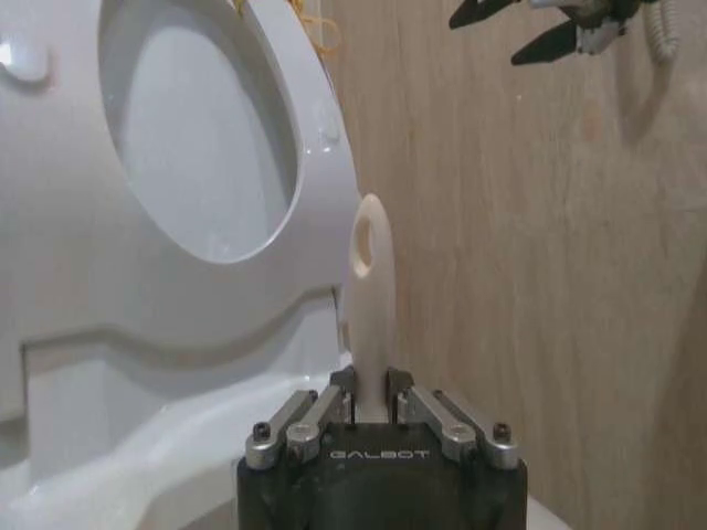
Locate the toilet brush with one point.

(370, 298)

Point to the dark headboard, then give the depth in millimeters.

I don't see a dark headboard.

